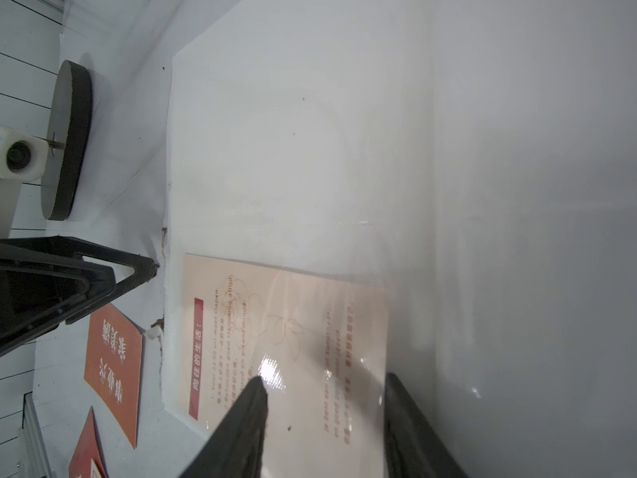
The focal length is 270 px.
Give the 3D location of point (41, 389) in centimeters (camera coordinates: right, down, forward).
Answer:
(-49.2, 24.9, 47.8)

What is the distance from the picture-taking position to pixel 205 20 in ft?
0.600

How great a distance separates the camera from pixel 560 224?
0.070 m

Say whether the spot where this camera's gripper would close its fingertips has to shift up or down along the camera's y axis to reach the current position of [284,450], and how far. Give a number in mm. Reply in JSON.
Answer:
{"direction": "down", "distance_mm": 39}

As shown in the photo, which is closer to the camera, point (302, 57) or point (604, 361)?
point (604, 361)

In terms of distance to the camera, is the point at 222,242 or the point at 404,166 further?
the point at 222,242

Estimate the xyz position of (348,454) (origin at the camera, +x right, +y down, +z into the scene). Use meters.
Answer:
(0.011, 0.077, 0.102)

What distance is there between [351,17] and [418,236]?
3.52 inches

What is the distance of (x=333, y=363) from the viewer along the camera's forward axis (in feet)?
0.355

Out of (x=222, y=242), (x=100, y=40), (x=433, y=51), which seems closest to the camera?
(x=433, y=51)

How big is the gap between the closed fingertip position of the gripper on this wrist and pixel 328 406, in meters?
0.019

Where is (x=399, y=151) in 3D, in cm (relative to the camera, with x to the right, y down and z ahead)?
(2.9, -2.9, 9.4)

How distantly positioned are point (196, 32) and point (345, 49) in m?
0.141

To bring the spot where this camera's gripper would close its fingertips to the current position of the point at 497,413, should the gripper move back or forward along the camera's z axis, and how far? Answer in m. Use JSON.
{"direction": "back", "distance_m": 0.018}

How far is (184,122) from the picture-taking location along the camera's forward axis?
196 mm

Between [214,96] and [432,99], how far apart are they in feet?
0.452

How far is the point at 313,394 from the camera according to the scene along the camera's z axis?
0.113 metres

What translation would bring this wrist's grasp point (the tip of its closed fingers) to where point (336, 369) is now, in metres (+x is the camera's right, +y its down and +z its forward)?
(0.006, -0.002, 0.012)

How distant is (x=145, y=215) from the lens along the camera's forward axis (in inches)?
9.37

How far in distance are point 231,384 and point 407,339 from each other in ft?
0.344

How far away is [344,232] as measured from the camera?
107mm

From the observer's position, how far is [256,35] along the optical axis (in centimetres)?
14.6

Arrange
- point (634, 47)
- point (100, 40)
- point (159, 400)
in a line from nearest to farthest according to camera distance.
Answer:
point (634, 47), point (159, 400), point (100, 40)

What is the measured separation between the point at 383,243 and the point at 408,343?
1.31 inches

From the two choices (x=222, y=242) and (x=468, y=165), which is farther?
(x=222, y=242)

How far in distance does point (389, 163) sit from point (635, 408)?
0.286ft

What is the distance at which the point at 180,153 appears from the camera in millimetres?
197
